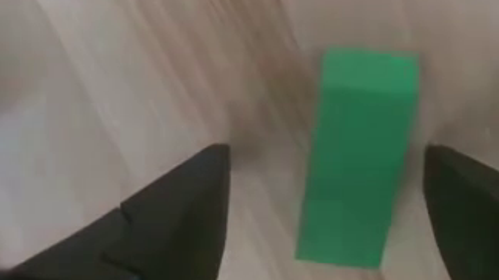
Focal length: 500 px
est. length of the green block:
0.04 metres
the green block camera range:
0.09 metres
